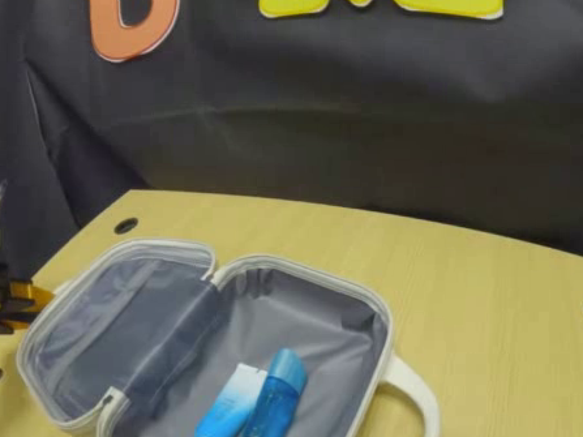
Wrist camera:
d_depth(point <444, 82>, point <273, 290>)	3.1 inches
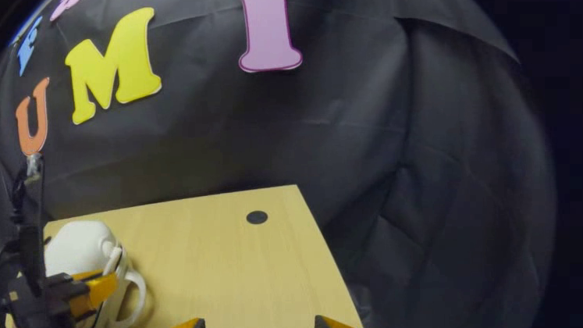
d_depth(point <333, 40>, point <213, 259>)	7.1 inches
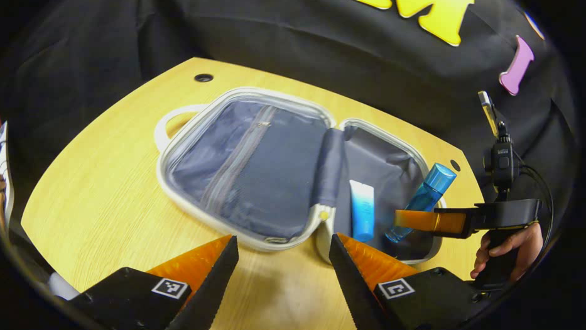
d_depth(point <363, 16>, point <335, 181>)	3.7 inches
